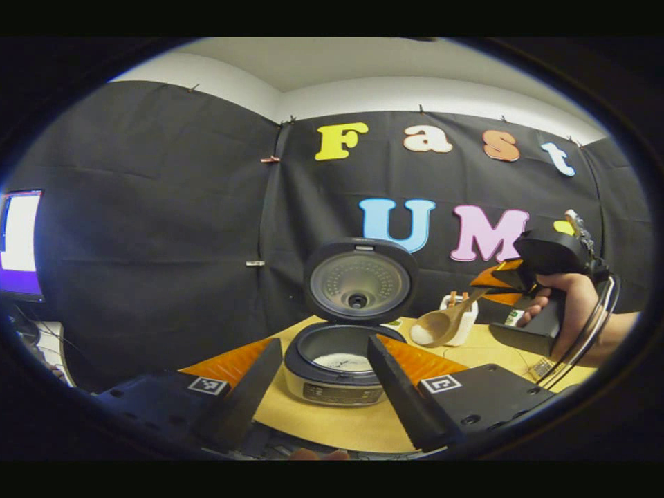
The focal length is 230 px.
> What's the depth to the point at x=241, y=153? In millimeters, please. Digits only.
944
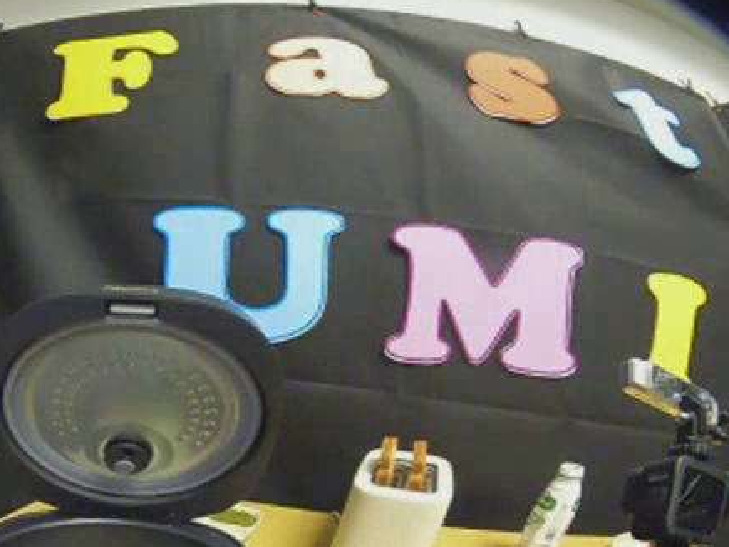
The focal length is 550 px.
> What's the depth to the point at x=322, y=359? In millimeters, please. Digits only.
934
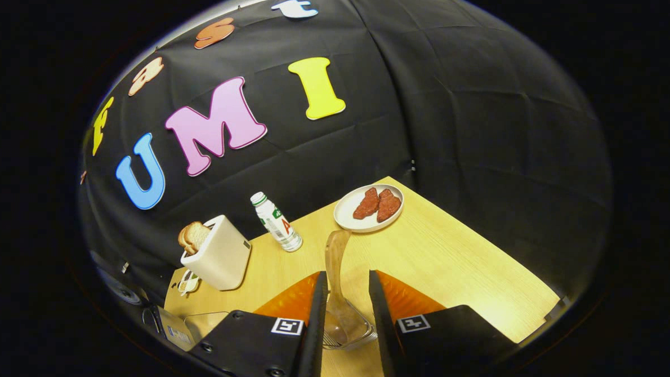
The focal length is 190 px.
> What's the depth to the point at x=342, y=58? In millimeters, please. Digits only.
585
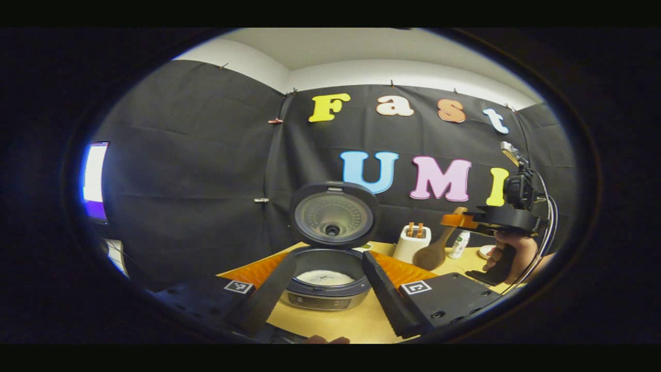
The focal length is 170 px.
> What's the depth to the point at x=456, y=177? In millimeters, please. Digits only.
743
